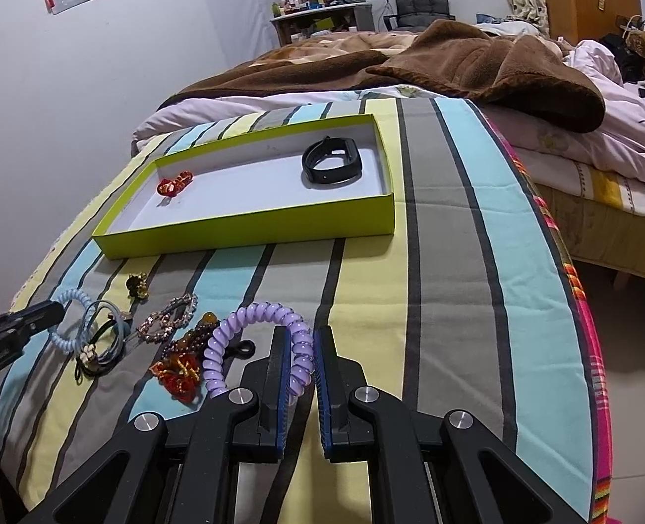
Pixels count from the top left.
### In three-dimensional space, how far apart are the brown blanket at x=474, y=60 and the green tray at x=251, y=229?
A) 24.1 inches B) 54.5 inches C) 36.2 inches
A) 24.1 inches

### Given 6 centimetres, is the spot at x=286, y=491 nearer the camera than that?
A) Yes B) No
B) No

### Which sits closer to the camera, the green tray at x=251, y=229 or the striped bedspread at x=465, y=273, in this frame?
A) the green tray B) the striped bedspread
B) the striped bedspread

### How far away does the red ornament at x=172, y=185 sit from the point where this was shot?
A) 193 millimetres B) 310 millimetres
B) 310 millimetres

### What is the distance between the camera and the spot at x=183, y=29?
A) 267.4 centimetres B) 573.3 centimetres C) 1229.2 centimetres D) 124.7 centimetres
D) 124.7 centimetres

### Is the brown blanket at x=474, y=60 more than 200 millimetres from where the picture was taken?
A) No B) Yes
B) Yes

